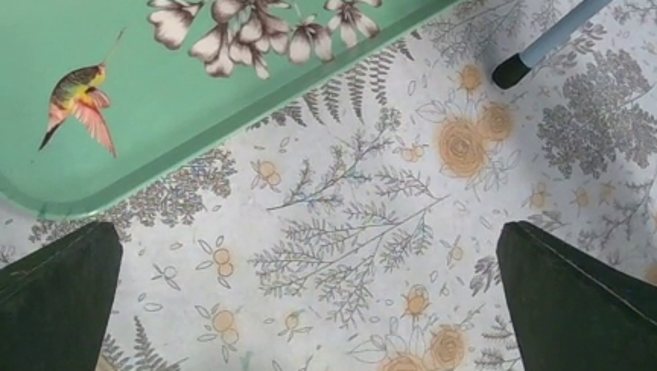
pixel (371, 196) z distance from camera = 43.9 centimeters
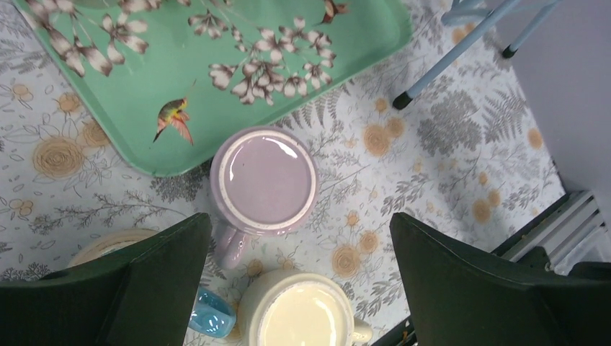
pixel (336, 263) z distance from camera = 38.5 centimeters
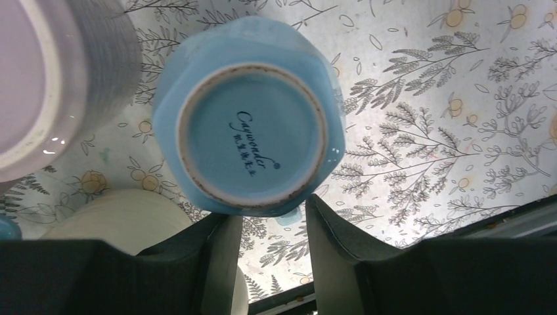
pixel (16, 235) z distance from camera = 18.7 centimeters
